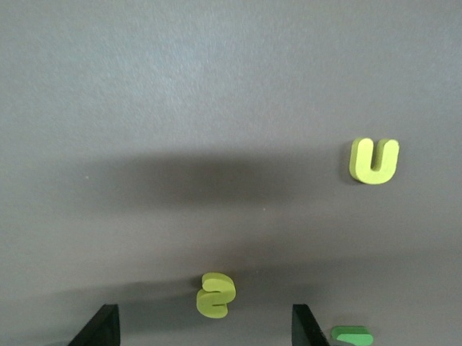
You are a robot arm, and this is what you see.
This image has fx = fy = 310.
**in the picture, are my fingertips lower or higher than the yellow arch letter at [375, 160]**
lower

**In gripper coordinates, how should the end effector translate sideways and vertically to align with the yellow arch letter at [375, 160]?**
0.093m right / 0.081m up

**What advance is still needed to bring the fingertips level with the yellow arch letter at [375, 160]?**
0.013m

